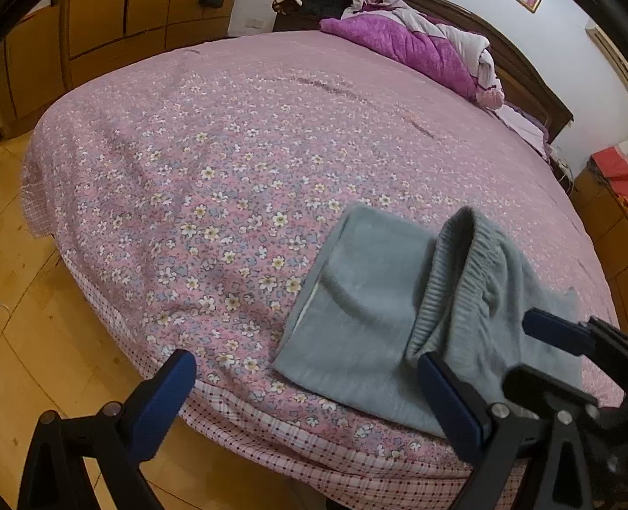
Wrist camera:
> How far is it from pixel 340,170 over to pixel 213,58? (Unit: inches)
Close to 13.4 in.
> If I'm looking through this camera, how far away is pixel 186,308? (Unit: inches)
The camera is 6.1 in from pixel 186,308.
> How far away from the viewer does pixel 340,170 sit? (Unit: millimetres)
About 221 mm from the camera.
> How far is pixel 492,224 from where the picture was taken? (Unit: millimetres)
Its depth is about 166 mm.
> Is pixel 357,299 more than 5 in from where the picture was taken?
Yes
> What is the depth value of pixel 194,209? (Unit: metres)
That's 0.173 m.
